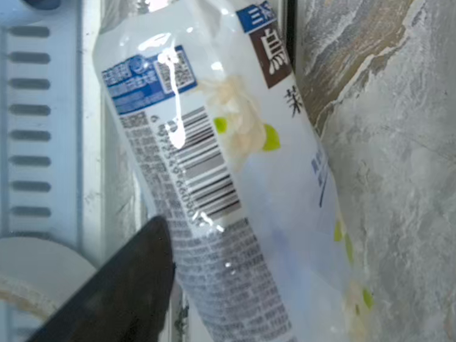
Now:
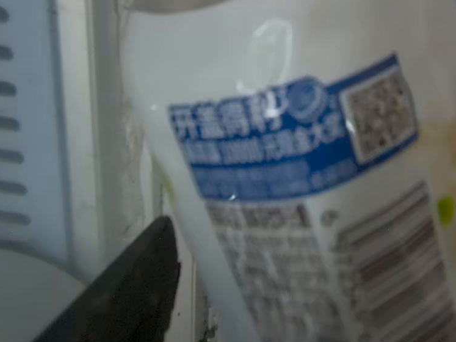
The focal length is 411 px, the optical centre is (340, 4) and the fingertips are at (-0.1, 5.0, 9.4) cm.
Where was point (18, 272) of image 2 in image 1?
[41, 248]
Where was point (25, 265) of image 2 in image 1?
[46, 246]
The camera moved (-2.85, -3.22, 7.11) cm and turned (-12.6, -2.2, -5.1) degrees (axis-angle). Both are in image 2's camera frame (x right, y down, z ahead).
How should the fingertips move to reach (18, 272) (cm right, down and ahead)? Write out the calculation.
In image 1: (41, 248)
Lens distortion: small
With the camera's turn undone = (41, 248) rotated by (12.6, 2.2, 5.1) degrees = (75, 111)
Disparity in y = 111 − 272 = -161 px
Pixels from centre = 111 − 4 = 107 px
Depth = (focal length × move down − pixels from centre × move ahead) / disparity = (411 × (-3.22) − 107 × 7.11) / (-161) = (-1323.42 − 760.77) / (-161) = -2084.19 / (-161) = 12.9 cm
Right of the camera ≈ -10.1 cm
Down from the camera ≈ 7.9 cm
Offset = (right, down, depth) − fingertips = (-10.1, 7.9, 12.9) − (-0.1, 5.0, 9.4) = (-10.0, 2.9, 3.5) cm
Between the fingers? no
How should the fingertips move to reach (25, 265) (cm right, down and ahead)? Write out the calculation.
In image 1: (46, 246)
Lens distortion: small
With the camera's turn undone = (46, 246) rotated by (12.6, 2.2, 5.1) degrees = (79, 110)
Disparity in y = 110 − 265 = -155 px
Pixels from centre = 110 − 4 = 106 px
Depth = (focal length × move down − pixels from centre × move ahead) / disparity = (411 × (-3.22) − 106 × 7.11) / (-155) = (-1323.42 − 753.66) / (-155) = -2077.08 / (-155) = 13.4 cm
Right of the camera ≈ -10.3 cm
Down from the camera ≈ 8.0 cm
Offset = (right, down, depth) − fingertips = (-10.3, 8.0, 13.4) − (-0.1, 5.0, 9.4) = (-10.2, 3.0, 4.0) cm
Between the fingers? no
